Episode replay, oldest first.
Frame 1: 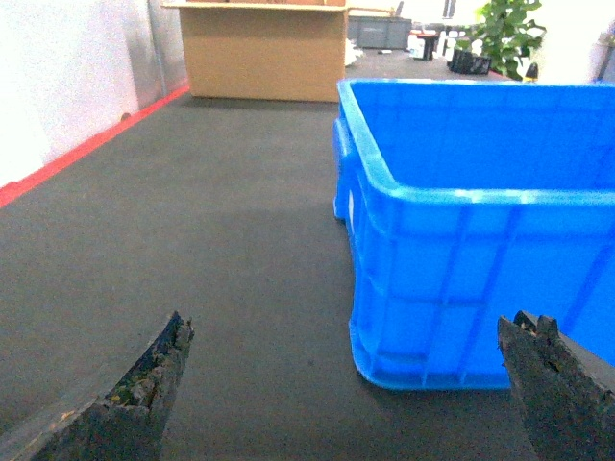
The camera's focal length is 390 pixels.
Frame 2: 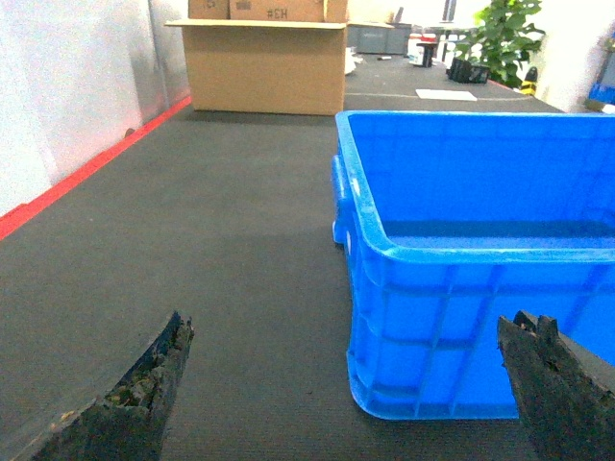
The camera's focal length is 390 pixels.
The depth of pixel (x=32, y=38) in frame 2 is 67 cm.
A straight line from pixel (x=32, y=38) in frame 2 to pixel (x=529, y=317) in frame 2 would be 87 cm long.
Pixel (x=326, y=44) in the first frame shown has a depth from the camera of 106 cm.
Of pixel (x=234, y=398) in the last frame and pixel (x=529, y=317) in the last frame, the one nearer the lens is pixel (x=529, y=317) in the last frame.
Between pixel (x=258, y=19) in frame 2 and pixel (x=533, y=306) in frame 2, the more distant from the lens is pixel (x=258, y=19) in frame 2.
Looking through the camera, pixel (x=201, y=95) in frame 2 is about 115 cm away.
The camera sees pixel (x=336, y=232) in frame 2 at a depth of 53 cm.
